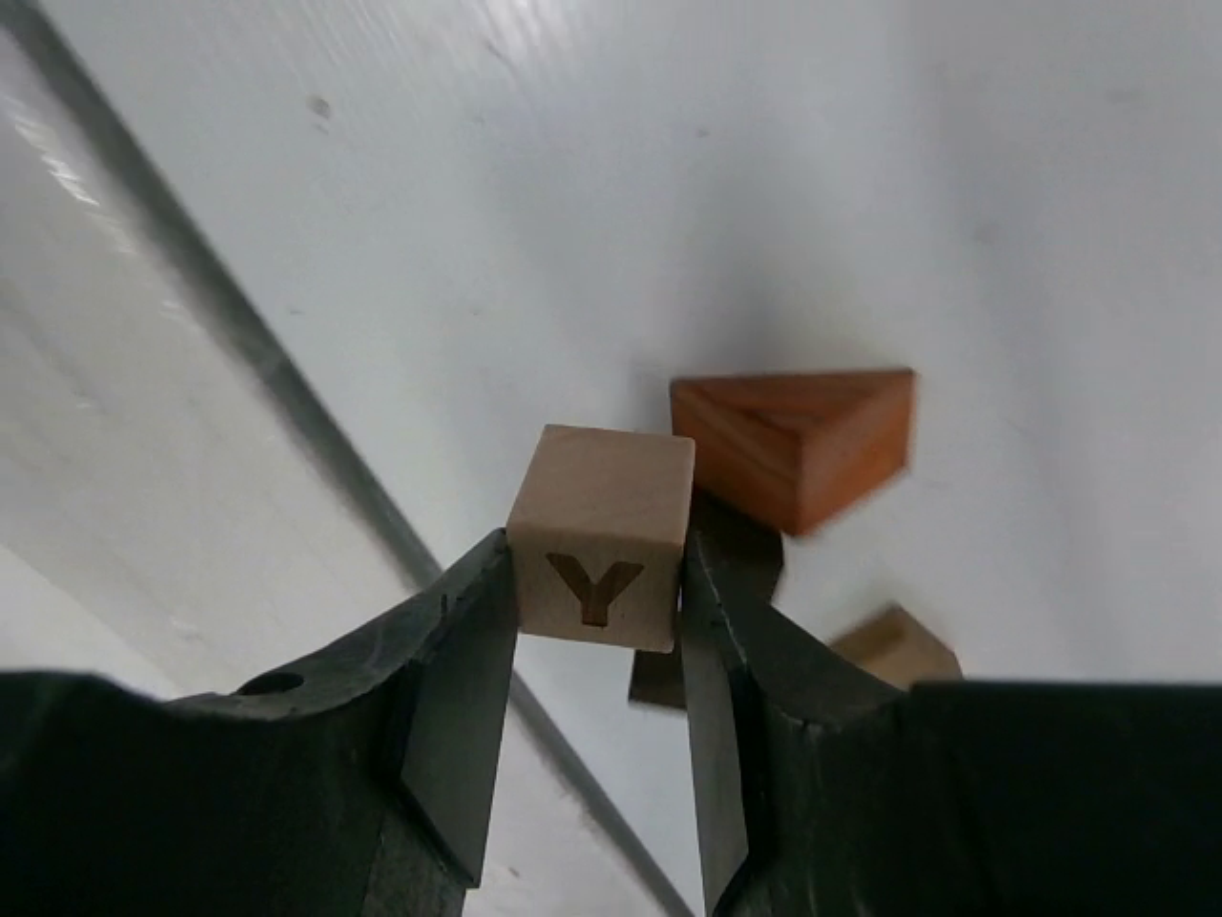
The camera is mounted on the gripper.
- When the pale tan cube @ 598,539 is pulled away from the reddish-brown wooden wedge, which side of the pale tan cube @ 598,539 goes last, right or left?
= right
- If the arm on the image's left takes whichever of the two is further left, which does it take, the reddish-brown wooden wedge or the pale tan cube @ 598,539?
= the pale tan cube
